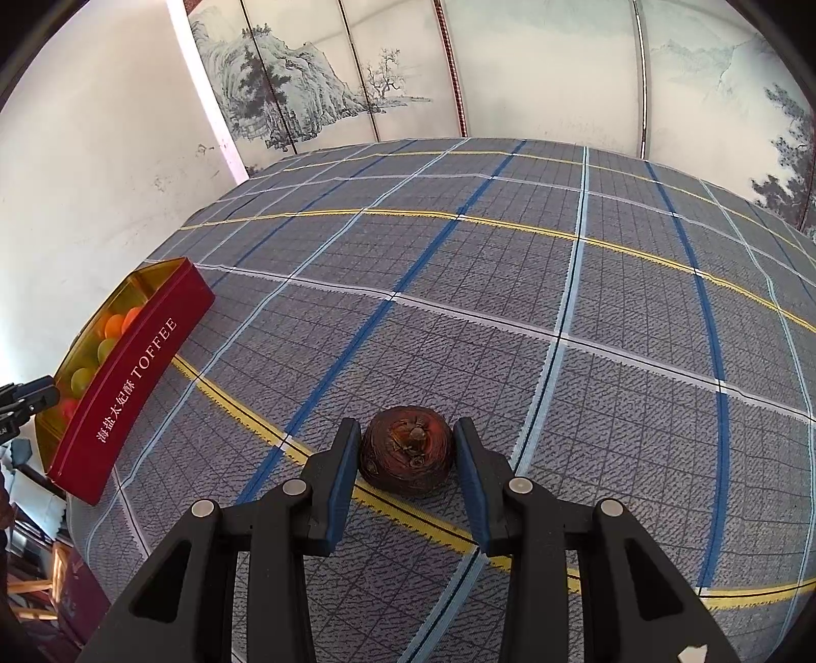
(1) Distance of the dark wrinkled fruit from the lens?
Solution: 4.2 inches, roughly.
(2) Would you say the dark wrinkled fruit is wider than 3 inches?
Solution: no
